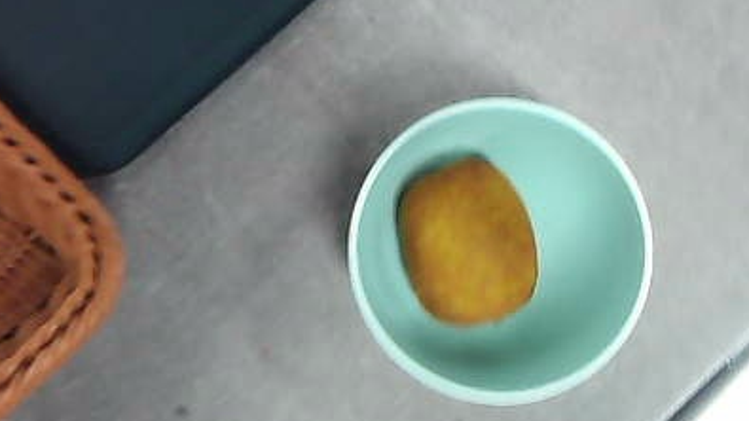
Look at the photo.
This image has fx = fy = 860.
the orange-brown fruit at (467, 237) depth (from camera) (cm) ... 35
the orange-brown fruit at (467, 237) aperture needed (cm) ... 5
